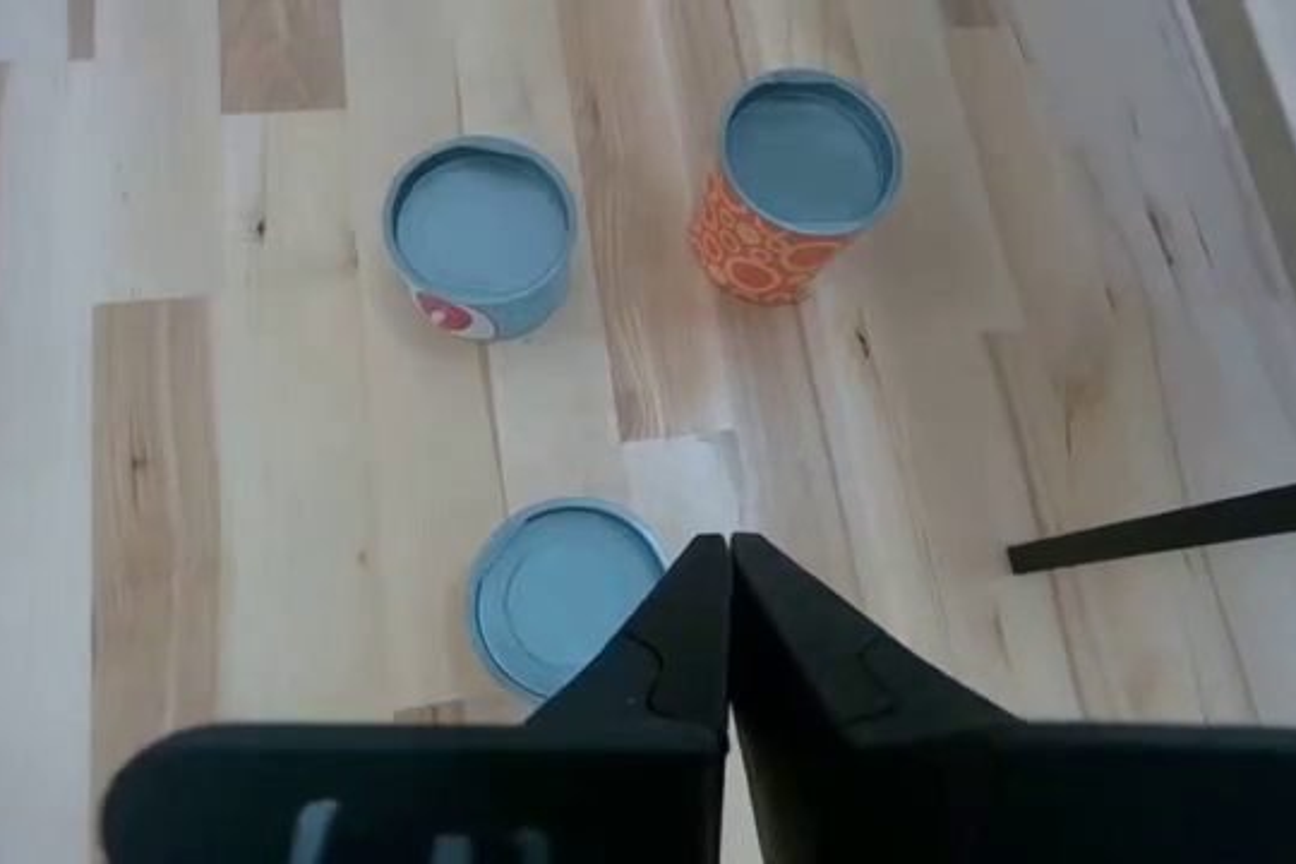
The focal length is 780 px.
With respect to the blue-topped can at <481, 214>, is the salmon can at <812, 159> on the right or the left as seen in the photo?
Right
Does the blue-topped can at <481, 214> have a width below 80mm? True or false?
True
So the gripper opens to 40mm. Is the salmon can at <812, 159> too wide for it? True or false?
True
